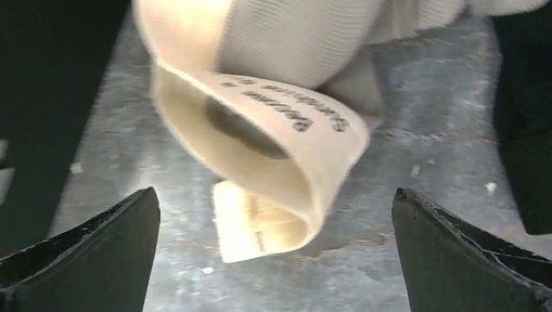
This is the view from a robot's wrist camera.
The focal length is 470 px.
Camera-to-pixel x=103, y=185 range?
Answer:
Roughly 22.3cm.
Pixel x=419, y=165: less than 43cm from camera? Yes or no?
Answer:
Yes.
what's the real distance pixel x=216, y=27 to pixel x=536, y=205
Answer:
Roughly 13.7cm.
